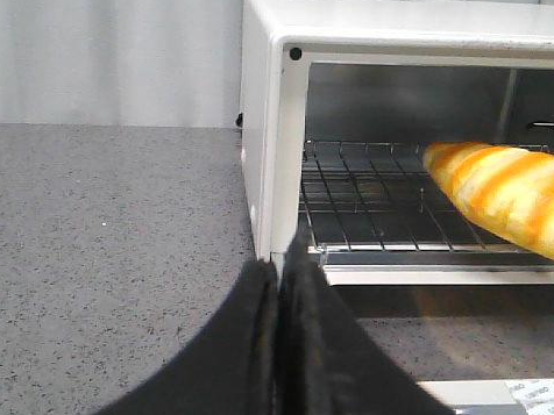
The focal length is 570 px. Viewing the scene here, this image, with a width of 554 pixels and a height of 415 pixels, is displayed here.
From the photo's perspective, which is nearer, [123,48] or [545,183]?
[545,183]

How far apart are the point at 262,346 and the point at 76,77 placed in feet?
2.36

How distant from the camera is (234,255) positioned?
0.50m

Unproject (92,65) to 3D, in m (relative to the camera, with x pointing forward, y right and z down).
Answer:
(0.731, -0.237, -0.183)

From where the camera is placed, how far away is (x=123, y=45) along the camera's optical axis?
724 mm

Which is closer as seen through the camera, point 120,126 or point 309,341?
point 309,341

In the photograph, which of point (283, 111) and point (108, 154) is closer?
point (283, 111)

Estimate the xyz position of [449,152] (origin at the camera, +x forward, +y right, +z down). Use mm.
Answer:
(440, 134, -43)

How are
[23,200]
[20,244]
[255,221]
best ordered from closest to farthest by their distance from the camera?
[255,221] < [20,244] < [23,200]

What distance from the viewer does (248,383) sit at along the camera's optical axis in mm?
73

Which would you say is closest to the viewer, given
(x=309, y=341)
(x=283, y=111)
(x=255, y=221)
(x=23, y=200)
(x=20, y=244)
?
(x=309, y=341)

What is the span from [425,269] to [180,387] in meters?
0.37

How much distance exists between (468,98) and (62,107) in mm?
510

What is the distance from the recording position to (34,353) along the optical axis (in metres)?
0.38

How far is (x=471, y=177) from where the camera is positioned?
40.3 centimetres

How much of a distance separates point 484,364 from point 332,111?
31.6cm

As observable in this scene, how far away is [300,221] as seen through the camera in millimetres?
499

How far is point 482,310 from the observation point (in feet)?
1.45

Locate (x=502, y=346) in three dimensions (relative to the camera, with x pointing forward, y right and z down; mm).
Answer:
(406, 157, 97)

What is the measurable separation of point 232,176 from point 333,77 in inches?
6.24

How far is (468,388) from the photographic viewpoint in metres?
0.32

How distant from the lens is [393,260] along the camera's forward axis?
16.69 inches

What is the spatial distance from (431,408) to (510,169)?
35.5cm
